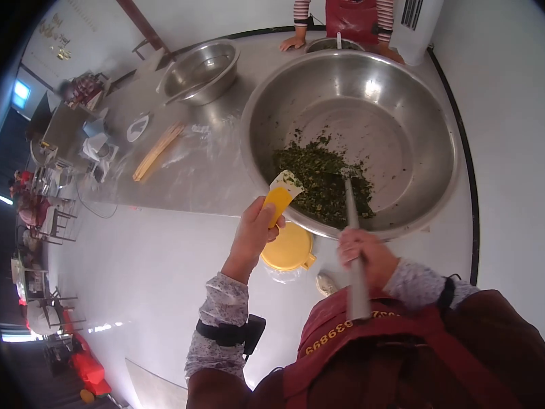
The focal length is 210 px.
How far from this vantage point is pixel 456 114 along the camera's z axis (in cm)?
95.6

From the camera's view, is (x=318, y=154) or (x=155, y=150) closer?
(x=318, y=154)

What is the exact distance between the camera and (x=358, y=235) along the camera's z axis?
0.319 meters

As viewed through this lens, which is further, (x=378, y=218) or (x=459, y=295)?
(x=378, y=218)

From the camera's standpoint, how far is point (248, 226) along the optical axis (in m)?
0.297

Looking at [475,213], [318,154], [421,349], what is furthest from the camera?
[475,213]

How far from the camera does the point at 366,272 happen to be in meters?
0.287

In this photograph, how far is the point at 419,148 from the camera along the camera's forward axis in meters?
0.537

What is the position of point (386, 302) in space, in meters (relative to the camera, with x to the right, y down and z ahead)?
(0.240, 0.211, 0.363)

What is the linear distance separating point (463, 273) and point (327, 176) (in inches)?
42.03

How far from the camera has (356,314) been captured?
8.51 inches

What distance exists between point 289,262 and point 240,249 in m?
0.663

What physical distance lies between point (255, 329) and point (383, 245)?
0.794 feet

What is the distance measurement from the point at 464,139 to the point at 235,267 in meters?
1.564

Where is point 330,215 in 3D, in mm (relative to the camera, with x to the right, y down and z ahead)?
(160, 31, 562)

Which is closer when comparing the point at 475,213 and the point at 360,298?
the point at 360,298

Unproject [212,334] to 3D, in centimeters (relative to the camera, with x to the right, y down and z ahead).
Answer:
(-9.4, 18.8, 25.5)

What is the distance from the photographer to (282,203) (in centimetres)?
35.7

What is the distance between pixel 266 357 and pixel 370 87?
1539 mm

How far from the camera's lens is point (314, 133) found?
2.312ft

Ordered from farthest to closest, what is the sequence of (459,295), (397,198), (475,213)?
(475,213)
(397,198)
(459,295)

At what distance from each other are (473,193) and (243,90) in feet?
4.810

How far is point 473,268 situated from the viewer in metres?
0.745
